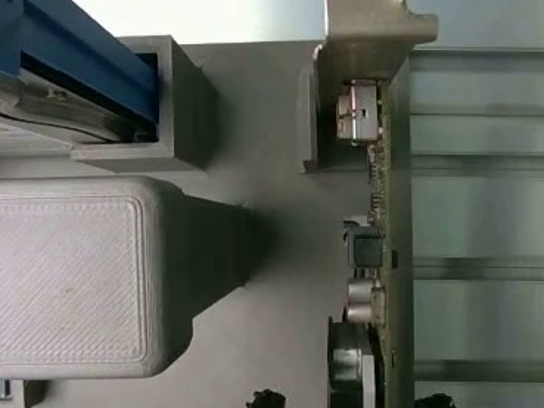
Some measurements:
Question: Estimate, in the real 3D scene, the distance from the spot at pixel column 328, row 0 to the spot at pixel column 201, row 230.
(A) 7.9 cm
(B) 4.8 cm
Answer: (B)

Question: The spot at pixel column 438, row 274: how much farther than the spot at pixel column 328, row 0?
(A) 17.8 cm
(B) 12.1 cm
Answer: (B)

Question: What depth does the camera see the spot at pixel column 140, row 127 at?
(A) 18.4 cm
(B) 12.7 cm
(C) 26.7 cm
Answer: (A)

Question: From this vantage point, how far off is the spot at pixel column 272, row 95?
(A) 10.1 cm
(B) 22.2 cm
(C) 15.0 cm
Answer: (B)

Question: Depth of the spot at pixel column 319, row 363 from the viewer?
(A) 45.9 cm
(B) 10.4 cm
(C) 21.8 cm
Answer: (C)

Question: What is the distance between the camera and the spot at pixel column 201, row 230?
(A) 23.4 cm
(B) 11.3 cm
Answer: (B)

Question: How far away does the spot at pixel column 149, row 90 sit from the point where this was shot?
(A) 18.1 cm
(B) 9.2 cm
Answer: (A)

